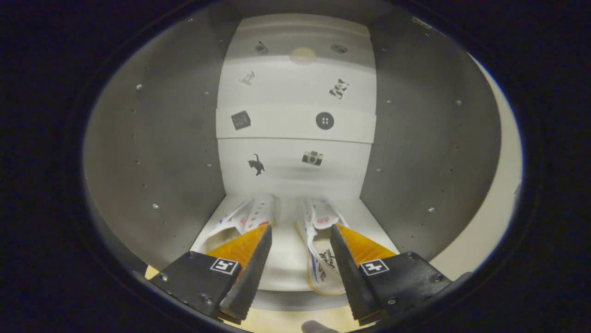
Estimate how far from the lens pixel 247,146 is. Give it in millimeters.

It's 302 millimeters away.

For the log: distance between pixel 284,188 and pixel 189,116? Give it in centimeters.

~26.6 centimeters

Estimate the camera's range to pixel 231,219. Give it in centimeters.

Its depth is about 17.7 centimeters.

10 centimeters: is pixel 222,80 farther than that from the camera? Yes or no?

Yes.

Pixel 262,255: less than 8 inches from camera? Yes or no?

Yes.

